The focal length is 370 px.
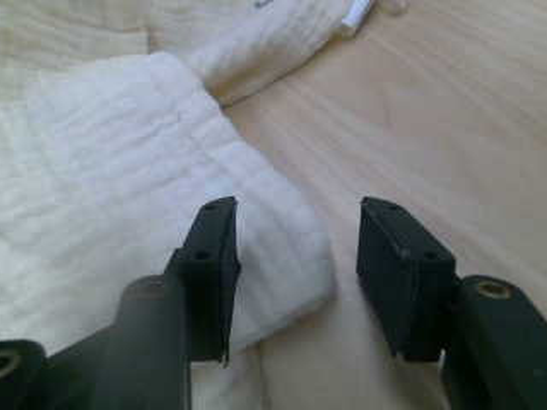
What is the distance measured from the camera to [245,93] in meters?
0.171

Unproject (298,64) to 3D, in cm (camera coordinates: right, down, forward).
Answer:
(1.1, -6.4, 16.9)

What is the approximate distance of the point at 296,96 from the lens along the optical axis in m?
0.159

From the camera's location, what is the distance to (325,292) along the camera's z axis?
0.094 meters

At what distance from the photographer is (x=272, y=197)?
10.4 cm

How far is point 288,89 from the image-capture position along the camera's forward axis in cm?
16.3

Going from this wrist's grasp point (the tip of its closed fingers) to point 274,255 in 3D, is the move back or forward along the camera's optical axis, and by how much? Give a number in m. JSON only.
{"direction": "back", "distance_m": 0.019}

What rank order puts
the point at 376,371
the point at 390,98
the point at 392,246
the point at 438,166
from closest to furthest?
the point at 392,246 → the point at 376,371 → the point at 438,166 → the point at 390,98

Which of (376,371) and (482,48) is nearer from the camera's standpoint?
(376,371)

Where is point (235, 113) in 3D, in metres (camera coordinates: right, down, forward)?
(-0.017, -0.041, 0.165)

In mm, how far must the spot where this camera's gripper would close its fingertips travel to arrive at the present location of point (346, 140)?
45

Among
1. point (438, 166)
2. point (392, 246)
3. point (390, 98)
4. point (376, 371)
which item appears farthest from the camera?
point (390, 98)

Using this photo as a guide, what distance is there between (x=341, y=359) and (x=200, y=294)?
0.053 meters

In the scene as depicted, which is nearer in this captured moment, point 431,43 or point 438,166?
point 438,166

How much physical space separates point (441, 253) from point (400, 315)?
0.014m

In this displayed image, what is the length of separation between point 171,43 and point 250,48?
62mm

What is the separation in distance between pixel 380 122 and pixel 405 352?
92mm

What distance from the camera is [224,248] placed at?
74mm

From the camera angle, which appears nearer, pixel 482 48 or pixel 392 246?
pixel 392 246

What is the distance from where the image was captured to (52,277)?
100mm

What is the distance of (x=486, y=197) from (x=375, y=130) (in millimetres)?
44

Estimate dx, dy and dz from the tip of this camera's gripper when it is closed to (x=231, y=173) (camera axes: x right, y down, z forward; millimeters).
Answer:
(-20, -16, 4)

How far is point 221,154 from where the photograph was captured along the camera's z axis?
0.409 ft

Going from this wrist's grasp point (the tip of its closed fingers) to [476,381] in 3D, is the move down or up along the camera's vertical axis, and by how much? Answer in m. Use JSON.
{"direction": "down", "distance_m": 0.023}

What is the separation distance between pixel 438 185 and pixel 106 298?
0.105 metres

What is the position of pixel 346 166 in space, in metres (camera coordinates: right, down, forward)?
(0.026, -0.014, 0.134)

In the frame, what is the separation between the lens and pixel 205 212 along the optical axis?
0.280 ft
